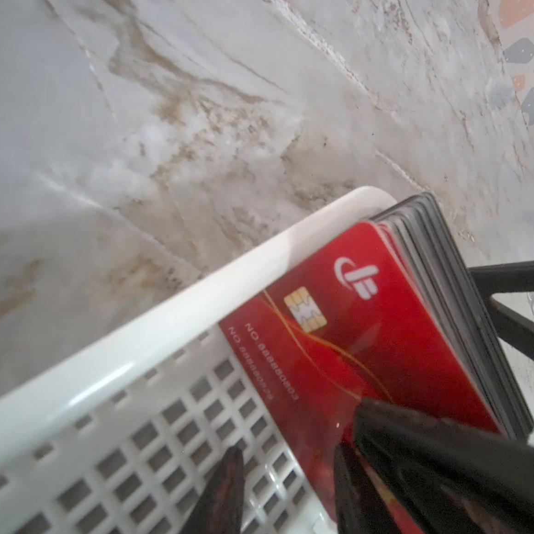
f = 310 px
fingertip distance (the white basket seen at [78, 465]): 6 centimeters
